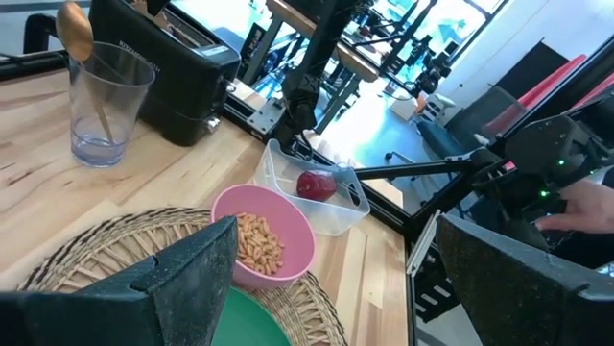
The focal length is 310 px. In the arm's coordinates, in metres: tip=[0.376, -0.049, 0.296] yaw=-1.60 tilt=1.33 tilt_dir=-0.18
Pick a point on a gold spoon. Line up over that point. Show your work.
Gold spoon: pixel (76, 30)
Going straight down, the gripper lands: below the image
Error right in the image ≈ -0.210 m
Error up in the image ≈ 0.243 m
Image right, in the arm's axes = (cos(yaw), sin(yaw)) = (cos(-1.60), sin(-1.60)) = (-0.029, -1.000)
Image up, in the arm's axes = (-sin(yaw), cos(yaw)) = (1.000, -0.029)
Move = error right × image right + error up × image up = -0.210 × (-0.029, -1.000) + 0.243 × (1.000, -0.029) = (0.249, 0.203) m
Goal = tip + move = (0.376, -0.049) + (0.249, 0.203) = (0.625, 0.154) m
Length of the move = √(0.249² + 0.203²) = 0.321 m
Lined up before moving (within 0.02 m)? 0.321 ≥ 0.02, so no
